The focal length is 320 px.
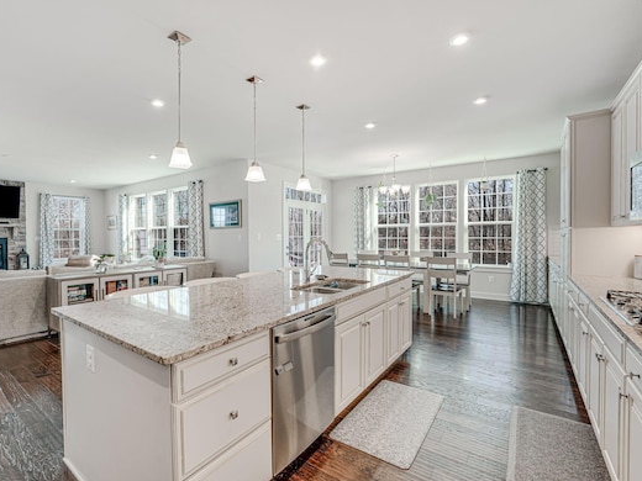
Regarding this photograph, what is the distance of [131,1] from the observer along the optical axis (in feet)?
6.17

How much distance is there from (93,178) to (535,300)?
32.0 feet

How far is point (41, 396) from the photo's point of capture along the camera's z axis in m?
2.47

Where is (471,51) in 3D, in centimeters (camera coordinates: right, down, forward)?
(114, -146, 260)

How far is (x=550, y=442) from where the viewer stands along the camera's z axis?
2106 millimetres

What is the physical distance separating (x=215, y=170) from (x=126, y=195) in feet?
12.5

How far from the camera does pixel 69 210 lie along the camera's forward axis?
28.3 ft

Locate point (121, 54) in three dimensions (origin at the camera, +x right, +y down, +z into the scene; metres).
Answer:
(-1.56, -1.44, 2.42)

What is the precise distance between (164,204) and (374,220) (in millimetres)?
5096

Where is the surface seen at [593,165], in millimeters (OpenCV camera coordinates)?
(2427, -669, 3106)

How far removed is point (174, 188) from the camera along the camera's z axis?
735cm

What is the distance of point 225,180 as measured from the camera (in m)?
6.15

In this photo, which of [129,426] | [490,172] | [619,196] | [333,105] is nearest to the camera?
[129,426]

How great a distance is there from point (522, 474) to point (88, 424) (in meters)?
2.29

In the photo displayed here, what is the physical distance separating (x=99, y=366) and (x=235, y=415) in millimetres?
674

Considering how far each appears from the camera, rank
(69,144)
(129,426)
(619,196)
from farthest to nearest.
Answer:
(69,144)
(619,196)
(129,426)

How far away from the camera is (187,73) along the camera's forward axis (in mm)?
2760

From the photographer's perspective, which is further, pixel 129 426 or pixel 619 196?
pixel 619 196

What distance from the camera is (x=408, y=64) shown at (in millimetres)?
2768

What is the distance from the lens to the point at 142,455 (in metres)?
1.24

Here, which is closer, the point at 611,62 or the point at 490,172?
the point at 611,62

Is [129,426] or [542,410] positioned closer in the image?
[129,426]

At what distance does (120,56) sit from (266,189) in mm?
3805
